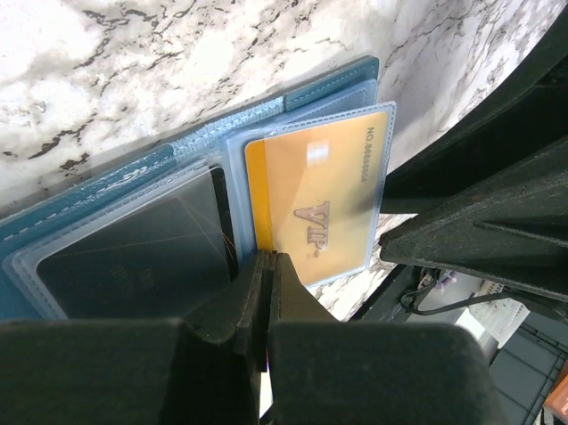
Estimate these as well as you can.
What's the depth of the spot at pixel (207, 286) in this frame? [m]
roughly 0.128 metres
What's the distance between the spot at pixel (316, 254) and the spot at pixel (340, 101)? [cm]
roughly 6.7 centimetres
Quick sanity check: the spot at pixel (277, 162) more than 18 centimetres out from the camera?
no
